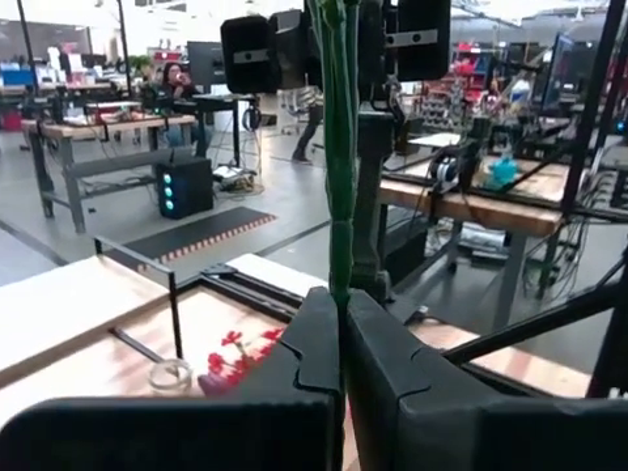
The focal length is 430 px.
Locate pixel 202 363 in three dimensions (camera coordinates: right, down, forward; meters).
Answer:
(-0.181, 0.206, 0.677)

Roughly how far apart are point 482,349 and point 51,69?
5.65 metres

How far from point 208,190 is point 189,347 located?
3165mm

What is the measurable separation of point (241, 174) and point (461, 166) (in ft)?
10.23

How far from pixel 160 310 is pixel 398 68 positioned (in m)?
0.66

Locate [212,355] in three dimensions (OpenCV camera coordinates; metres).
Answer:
(-0.157, 0.185, 0.649)

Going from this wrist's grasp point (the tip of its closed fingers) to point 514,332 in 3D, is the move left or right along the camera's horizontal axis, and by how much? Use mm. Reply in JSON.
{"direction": "right", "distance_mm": 245}

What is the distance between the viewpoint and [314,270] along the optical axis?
2.83 m

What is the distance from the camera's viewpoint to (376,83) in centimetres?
32.8

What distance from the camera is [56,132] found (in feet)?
10.01

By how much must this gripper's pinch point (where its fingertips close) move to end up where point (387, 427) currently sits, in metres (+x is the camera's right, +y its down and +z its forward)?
(0.004, 0.010, -0.044)

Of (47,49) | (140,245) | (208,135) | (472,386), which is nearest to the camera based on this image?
(472,386)

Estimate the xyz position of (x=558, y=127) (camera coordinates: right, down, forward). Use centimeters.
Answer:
(139.2, -61.6, 243.8)

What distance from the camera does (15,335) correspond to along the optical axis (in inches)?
19.11

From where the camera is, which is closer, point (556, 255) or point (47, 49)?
point (556, 255)

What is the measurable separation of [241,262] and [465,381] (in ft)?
3.15

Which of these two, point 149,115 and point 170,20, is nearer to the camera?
point 149,115

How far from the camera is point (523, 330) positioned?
0.53 m

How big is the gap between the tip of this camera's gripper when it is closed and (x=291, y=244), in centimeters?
310.3

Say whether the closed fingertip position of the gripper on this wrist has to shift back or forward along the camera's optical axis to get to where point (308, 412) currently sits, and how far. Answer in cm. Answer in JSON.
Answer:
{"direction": "back", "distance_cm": 7.4}

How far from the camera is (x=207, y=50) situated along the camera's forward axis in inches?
156.50

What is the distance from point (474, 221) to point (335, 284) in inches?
60.61

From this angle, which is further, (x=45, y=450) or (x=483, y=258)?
(x=483, y=258)

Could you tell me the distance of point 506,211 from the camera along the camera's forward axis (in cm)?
147.4

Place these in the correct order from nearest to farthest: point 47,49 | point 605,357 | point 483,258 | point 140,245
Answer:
1. point 605,357
2. point 483,258
3. point 140,245
4. point 47,49

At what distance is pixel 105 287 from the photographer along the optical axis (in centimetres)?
60.2

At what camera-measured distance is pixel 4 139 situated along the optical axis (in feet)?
18.27
